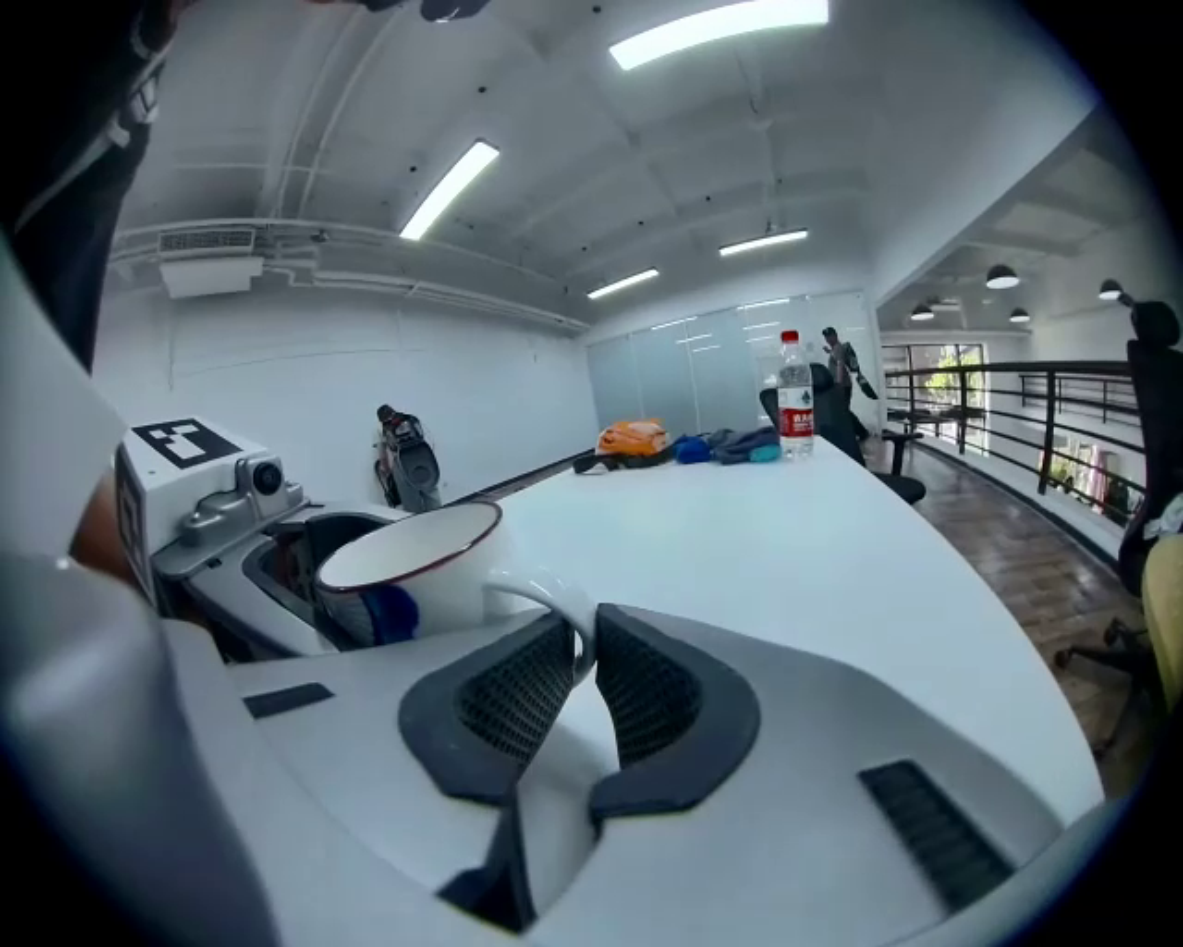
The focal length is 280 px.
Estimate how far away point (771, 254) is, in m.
3.472
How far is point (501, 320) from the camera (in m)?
4.265
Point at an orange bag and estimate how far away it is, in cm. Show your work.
Position in the image: (642, 439)
Edges: (599, 438), (668, 438)
Size in pixels = 668 − 599 = 69 px
Physical size ≈ 15.4 cm
Depth = focal length × physical size ÷ size in pixels = 280 × 15.4 ÷ 69 = 62.5 cm
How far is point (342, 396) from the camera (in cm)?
252.7
